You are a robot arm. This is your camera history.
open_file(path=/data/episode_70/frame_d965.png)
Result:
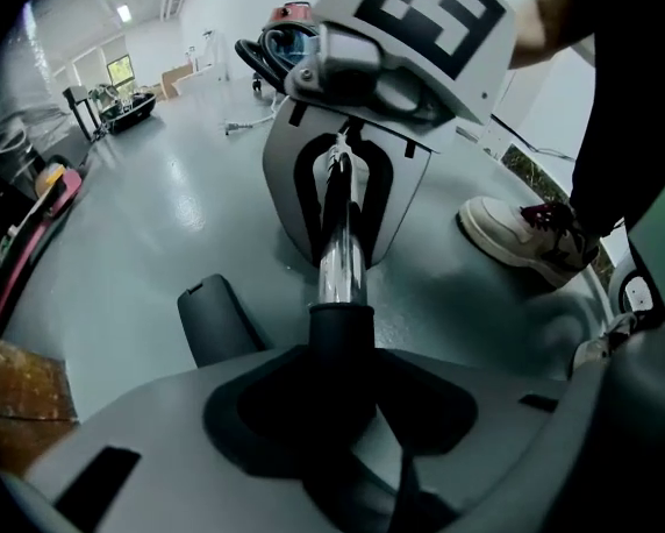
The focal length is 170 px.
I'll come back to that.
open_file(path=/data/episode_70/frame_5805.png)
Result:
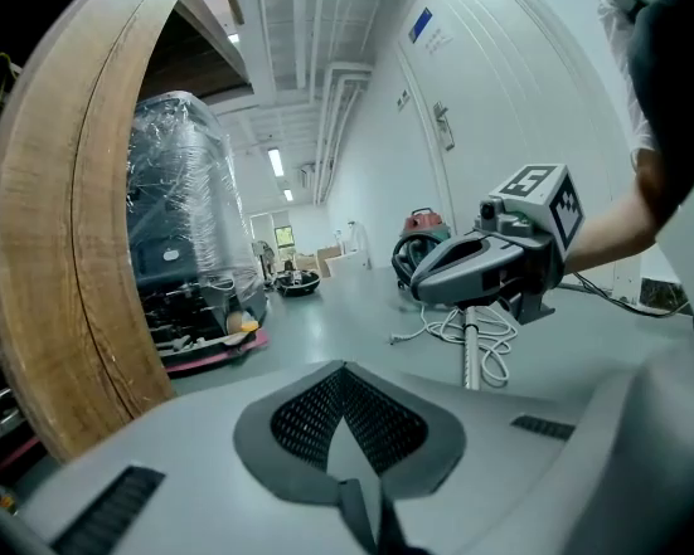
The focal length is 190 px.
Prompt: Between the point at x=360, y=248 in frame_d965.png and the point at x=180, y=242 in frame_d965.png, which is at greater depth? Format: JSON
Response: {"value": "point at x=180, y=242 in frame_d965.png"}

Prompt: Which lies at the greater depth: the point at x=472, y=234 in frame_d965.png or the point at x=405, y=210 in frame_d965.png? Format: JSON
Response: {"value": "point at x=472, y=234 in frame_d965.png"}

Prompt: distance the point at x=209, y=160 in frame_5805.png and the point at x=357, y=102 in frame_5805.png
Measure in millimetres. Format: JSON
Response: {"value_mm": 2569}

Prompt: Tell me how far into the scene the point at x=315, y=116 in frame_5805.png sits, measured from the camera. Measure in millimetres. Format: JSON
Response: {"value_mm": 2603}

